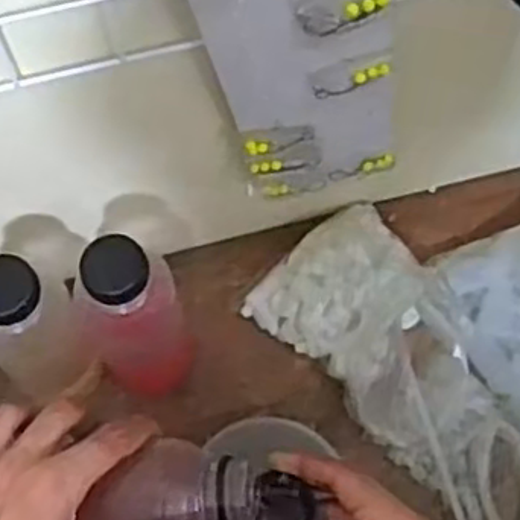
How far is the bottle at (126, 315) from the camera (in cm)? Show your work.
Edge pixels: (102, 236), (166, 394)
Real size ≈ 11.6 cm
Size in pixels = √((166 - 102)² + (394 - 236)²) = 170 px
Focal length ≈ 930 px
Distance = focal length · real size / size in pixels = 930 · 11.6 / 170 = 63.5 cm
